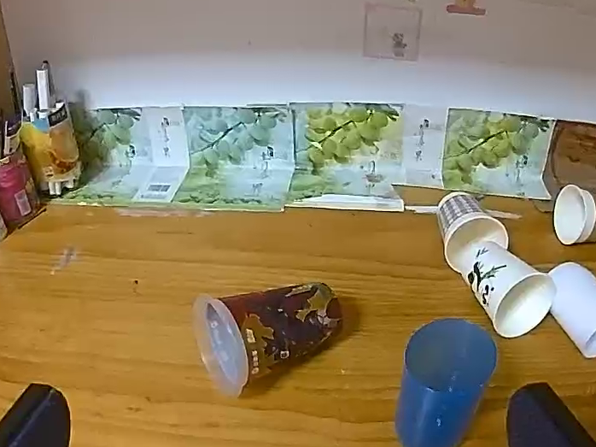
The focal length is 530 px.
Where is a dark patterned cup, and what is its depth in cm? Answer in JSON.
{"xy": [269, 333], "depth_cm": 41.3}
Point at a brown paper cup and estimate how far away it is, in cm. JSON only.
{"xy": [589, 214], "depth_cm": 54.3}
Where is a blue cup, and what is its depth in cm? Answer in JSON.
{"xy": [444, 388], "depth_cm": 31.8}
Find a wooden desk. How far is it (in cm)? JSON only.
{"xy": [127, 437], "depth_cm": 40.5}
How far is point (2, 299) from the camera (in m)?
0.547
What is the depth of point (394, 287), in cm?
54.2
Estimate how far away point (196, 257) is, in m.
0.597
